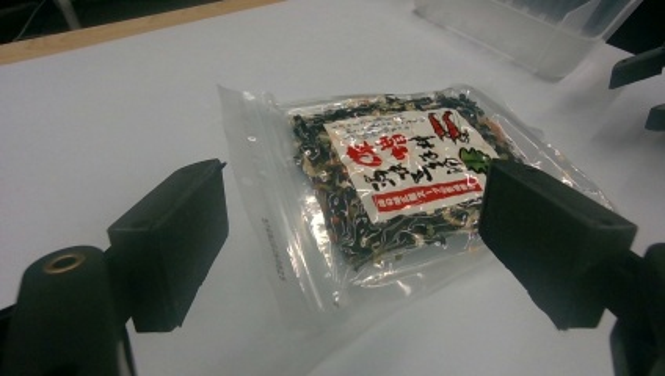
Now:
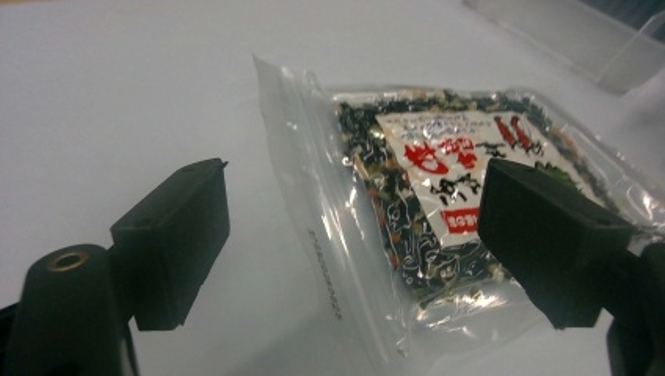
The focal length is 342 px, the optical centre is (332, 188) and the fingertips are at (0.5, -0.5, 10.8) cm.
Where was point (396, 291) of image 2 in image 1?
[333, 260]
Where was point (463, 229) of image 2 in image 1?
[391, 208]
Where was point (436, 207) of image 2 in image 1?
[369, 192]
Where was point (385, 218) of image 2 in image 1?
[326, 205]
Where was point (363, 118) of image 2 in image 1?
[312, 127]
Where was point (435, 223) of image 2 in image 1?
[367, 205]
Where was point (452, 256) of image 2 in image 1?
[378, 229]
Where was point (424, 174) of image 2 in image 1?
[360, 167]
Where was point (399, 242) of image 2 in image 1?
[338, 222]
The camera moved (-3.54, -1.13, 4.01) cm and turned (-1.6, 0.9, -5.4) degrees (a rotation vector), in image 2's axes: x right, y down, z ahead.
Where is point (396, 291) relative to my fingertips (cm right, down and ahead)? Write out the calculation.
In image 1: (333, 260)
Lens distortion: small
With the camera's turn undone = (333, 260) rotated by (1.6, -0.9, 5.4) degrees = (321, 250)
Shift in x = 321 − 396 = -75 px
Pixels from centre = 321 − 332 = -11 px
Depth = (focal length × move right − pixels from centre × move ahead) / shift = (342 × (-3.54) − (-11) × 4.01) / (-75) = (-1210.68 − (-44.11)) / (-75) = -1166.57 / (-75) = 15.6 cm
Right of the camera = (x − centre x) × depth / focal length = (396 − 332) × 15.6 / 342 = 2.9 cm
Down from the camera = (y − centre y) × depth / focal length = (291 − 188) × 15.6 / 342 = 4.7 cm
Offset = (right, down, depth) − fingertips = (2.9, 4.7, 15.6) − (0.5, -0.5, 10.8) = (2.4, 5.2, 4.8) cm
Between the fingers? no
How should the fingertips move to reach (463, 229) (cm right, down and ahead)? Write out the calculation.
In image 1: (391, 208)
Lens distortion: small
With the camera's turn undone = (391, 208) rotated by (1.6, -0.9, 5.4) degrees = (384, 204)
Shift in x = 384 − 463 = -79 px
Pixels from centre = 384 − 332 = 52 px
Depth = (focal length × move right − pixels from centre × move ahead) / shift = (342 × (-3.54) − 52 × 4.01) / (-79) = (-1210.68 − 208.52) / (-79) = -1419.2 / (-79) = 18.0 cm
Right of the camera = (x − centre x) × depth / focal length = (463 − 332) × 18.0 / 342 = 6.9 cm
Down from the camera = (y − centre y) × depth / focal length = (229 − 188) × 18.0 / 342 = 2.2 cm
Offset = (right, down, depth) − fingertips = (6.9, 2.2, 18.0) − (0.5, -0.5, 10.8) = (6.4, 2.7, 7.2) cm
Between the fingers? no
